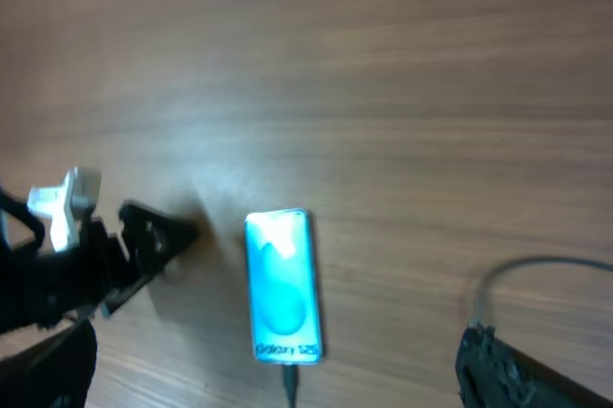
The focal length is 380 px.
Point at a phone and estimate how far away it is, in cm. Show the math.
Pixel: (282, 279)
Edges: (275, 211), (289, 363)
Span in the image = √((289 − 275)² + (363 − 211)²) = 153 px
Real span ≈ 14.6 cm
Distance from the camera = focal length × real span / span in the image = 380 × 14.6 / 153 = 36.3 cm
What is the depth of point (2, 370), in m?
0.067
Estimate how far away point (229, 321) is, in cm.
39.2
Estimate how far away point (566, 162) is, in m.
0.294
